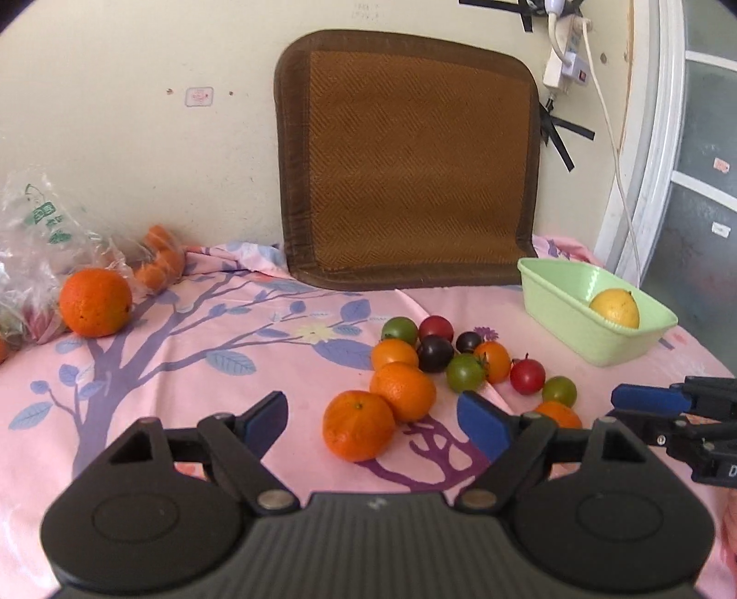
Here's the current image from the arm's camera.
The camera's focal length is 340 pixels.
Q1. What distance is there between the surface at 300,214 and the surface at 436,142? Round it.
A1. 8 in

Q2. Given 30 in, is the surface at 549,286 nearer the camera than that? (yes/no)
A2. yes

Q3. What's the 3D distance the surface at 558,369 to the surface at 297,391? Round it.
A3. 9 in

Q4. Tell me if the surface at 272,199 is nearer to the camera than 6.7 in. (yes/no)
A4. no

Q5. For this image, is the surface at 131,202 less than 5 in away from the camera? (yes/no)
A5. no

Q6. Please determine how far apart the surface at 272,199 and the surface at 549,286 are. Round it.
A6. 13 in

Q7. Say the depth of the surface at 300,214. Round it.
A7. 16 in

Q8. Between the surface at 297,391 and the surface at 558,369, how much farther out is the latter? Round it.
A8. 2 in

